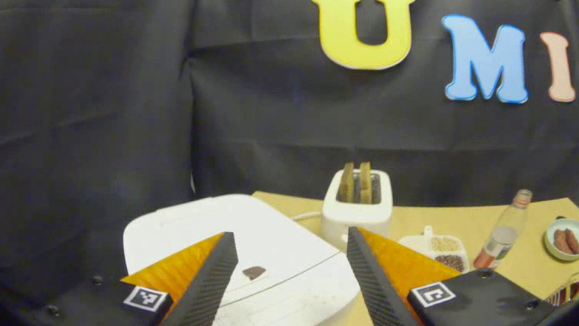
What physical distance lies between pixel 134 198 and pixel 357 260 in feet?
2.89

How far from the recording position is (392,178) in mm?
794

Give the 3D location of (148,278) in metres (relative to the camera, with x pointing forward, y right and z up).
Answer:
(0.090, -0.065, -0.065)

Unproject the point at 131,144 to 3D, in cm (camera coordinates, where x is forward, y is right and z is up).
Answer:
(72.9, -54.9, 5.3)

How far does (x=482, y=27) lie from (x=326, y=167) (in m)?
0.81

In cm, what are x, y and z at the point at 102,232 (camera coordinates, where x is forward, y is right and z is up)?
(64.7, -64.4, -30.6)

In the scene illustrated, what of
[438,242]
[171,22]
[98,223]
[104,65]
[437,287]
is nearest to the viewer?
[437,287]

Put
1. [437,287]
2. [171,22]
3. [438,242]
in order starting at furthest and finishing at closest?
[171,22], [438,242], [437,287]

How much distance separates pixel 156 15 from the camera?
65.9 centimetres

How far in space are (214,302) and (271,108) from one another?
77.7 centimetres

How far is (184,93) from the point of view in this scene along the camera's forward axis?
0.89 m

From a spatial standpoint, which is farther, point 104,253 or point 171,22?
point 171,22

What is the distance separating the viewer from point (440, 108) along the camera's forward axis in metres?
0.67

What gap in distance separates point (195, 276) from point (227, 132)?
83.3 centimetres

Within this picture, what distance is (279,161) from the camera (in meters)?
0.88

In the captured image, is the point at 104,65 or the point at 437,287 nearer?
the point at 437,287

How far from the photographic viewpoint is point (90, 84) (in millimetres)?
539

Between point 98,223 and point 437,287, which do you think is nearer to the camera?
point 437,287

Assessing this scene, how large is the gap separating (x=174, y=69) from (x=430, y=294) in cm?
100.8

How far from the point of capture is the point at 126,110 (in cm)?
68.5

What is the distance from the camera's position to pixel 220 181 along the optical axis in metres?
0.96

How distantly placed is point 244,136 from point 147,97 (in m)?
0.40

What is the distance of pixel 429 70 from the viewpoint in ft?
2.09
